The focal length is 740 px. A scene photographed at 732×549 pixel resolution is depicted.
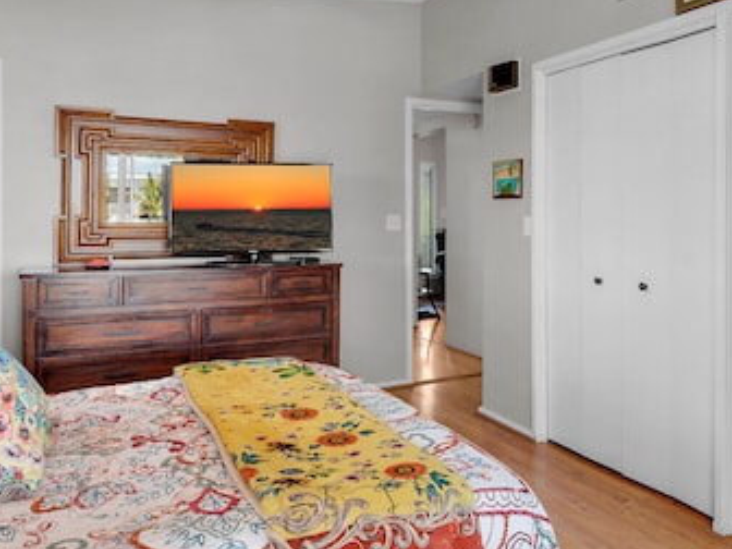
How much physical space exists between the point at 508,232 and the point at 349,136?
1525 millimetres

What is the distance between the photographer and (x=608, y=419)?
136 inches

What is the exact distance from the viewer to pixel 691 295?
290 centimetres

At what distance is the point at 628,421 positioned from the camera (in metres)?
3.32

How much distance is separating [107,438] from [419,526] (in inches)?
38.7

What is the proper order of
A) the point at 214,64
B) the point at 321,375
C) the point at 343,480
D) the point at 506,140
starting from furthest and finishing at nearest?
the point at 214,64 > the point at 506,140 > the point at 321,375 > the point at 343,480

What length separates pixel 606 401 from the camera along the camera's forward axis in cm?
347

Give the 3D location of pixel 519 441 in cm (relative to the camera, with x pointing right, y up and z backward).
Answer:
(84, -89, -398)

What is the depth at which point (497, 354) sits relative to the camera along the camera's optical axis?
433cm

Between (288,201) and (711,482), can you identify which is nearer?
(711,482)

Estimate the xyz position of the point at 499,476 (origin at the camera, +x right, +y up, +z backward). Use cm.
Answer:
(31, -46, -171)

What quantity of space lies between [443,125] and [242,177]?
2394mm

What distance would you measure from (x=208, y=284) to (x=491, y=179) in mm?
1744

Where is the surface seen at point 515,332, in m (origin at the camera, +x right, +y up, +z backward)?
(0.85, -0.33, -4.14)

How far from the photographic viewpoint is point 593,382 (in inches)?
140

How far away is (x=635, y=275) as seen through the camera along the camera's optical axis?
3229 mm

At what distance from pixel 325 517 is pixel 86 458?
0.76 m

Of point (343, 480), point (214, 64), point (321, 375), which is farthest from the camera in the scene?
point (214, 64)

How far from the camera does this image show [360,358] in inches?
207

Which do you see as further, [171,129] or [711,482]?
[171,129]

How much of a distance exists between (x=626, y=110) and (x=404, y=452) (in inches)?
83.6

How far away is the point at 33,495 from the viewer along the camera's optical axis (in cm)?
176

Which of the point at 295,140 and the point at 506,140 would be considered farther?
the point at 295,140
